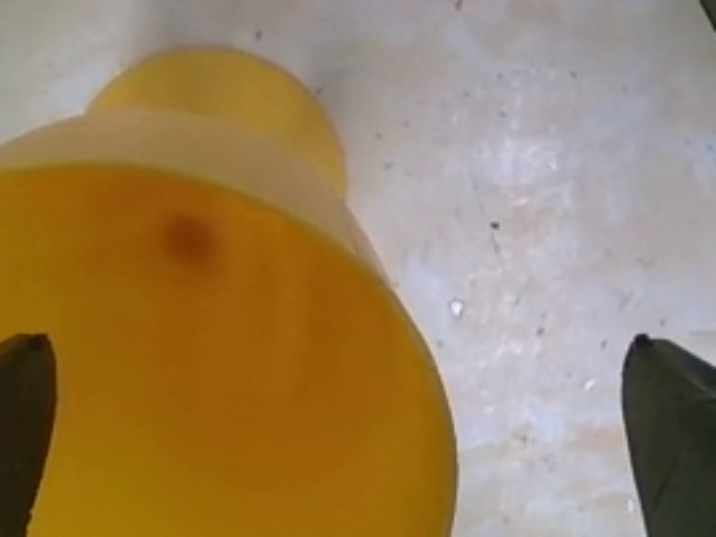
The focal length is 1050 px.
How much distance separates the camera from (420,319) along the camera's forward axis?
0.979 feet

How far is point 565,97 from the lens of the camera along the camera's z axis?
28.2cm

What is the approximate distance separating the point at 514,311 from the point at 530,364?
1.7 cm

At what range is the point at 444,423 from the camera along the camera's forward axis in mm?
125

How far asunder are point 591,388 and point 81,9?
0.18 meters

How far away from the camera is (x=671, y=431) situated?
0.425 feet

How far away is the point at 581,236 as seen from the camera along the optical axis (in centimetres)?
29.4

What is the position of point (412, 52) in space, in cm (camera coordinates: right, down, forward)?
(1.5, -5.8, 27.6)

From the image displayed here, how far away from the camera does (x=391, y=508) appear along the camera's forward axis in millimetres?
143

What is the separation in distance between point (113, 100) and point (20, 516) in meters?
0.16

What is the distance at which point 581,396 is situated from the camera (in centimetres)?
30.8

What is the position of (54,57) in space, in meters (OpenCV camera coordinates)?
(-0.079, -0.055, 0.270)

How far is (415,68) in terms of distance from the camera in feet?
0.91

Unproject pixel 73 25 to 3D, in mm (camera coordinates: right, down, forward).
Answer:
(-74, -63, 268)

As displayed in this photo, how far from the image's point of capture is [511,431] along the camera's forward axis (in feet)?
1.01

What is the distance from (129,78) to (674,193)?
0.15m
